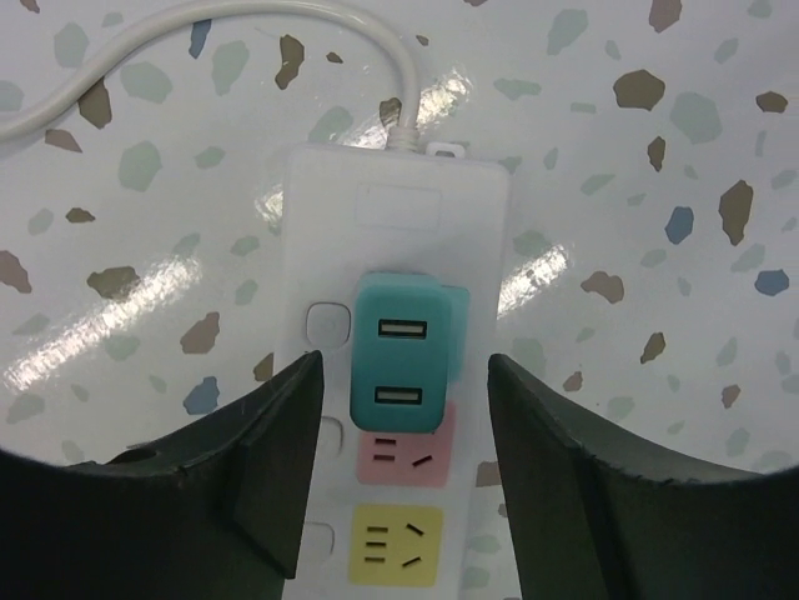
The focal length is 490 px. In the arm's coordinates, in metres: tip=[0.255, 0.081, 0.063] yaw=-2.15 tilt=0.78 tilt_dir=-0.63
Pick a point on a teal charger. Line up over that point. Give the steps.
Teal charger: at (408, 318)
Going straight down, the gripper lands at: (404, 366)
Gap right in the picture ≈ 0.001 m
Gap up in the picture ≈ 0.017 m
Picture right, in the arm's axes = (cos(yaw), sin(yaw)) = (cos(-2.15), sin(-2.15)) = (-0.547, -0.837)
Picture up, in the arm's axes = (-sin(yaw), cos(yaw)) = (0.837, -0.547)
Move = gap right × picture right + gap up × picture up = 0.001 × (-0.547, -0.837) + 0.017 × (0.837, -0.547) = (0.014, -0.010) m
New position = tip + move = (0.255, 0.081) + (0.014, -0.010) = (0.269, 0.071) m
Length of the move = √(0.014² + (-0.010)²) = 0.017 m
Lined up before the move (within 0.02 m)? 0.017 < 0.02, so yes
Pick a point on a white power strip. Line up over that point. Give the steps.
White power strip: at (365, 211)
Going straight down, the gripper lands at: (404, 366)
Gap right in the picture ≈ -0.012 m
Gap up in the picture ≈ 0.048 m
Picture right, in the arm's axes = (cos(yaw), sin(yaw)) = (cos(-2.15), sin(-2.15)) = (-0.547, -0.837)
Picture up, in the arm's axes = (-sin(yaw), cos(yaw)) = (0.837, -0.547)
Move = gap right × picture right + gap up × picture up = -0.012 × (-0.547, -0.837) + 0.048 × (0.837, -0.547) = (0.047, -0.016) m
New position = tip + move = (0.255, 0.081) + (0.047, -0.016) = (0.302, 0.065) m
Length of the move = √(0.047² + (-0.016)²) = 0.050 m
Lined up before the move (within 0.02 m)? 0.050 ≥ 0.02, so no
